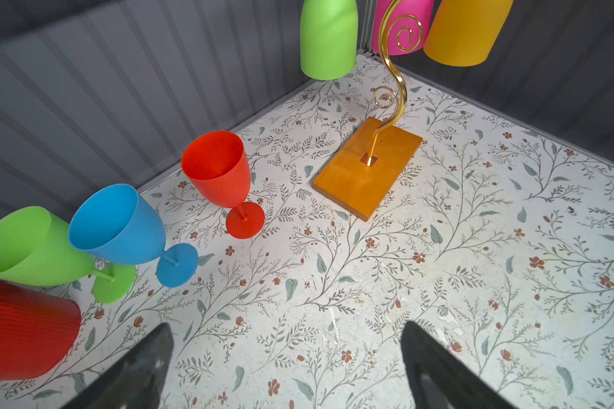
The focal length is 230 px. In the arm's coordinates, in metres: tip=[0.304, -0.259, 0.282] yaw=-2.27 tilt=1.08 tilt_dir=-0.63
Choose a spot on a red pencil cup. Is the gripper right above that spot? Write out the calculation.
Red pencil cup: at (17, 325)
Where the gripper would land: (310, 363)
Gap right in the picture ≈ -0.367 m
Gap up in the picture ≈ 0.040 m
Picture right, in the arm's axes = (cos(yaw), sin(yaw)) = (cos(-2.27), sin(-2.27)) = (-0.644, -0.765)
Picture up, in the arm's axes = (-sin(yaw), cos(yaw)) = (0.765, -0.644)
Move = gap right * picture right + gap up * picture up = -0.367 * (-0.644, -0.765) + 0.040 * (0.765, -0.644) = (0.267, 0.255) m
New position = tip + move = (0.304, -0.259) + (0.267, 0.255) = (0.571, -0.004) m
Length of the move = sqrt(0.267^2 + 0.255^2) = 0.369 m
Lined up (within 0.02 m)? 0.369 >= 0.02, so no
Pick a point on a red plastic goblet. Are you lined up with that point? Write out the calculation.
Red plastic goblet: at (213, 163)
Where the gripper would land: (310, 363)
Gap right in the picture ≈ -0.123 m
Gap up in the picture ≈ 0.233 m
Picture right, in the arm's axes = (cos(yaw), sin(yaw)) = (cos(-2.27), sin(-2.27)) = (-0.644, -0.765)
Picture up, in the arm's axes = (-sin(yaw), cos(yaw)) = (0.765, -0.644)
Move = gap right * picture right + gap up * picture up = -0.123 * (-0.644, -0.765) + 0.233 * (0.765, -0.644) = (0.257, -0.056) m
New position = tip + move = (0.304, -0.259) + (0.257, -0.056) = (0.561, -0.315) m
Length of the move = sqrt(0.257^2 + (-0.056)^2) = 0.263 m
Lined up (within 0.02 m)? 0.263 >= 0.02, so no
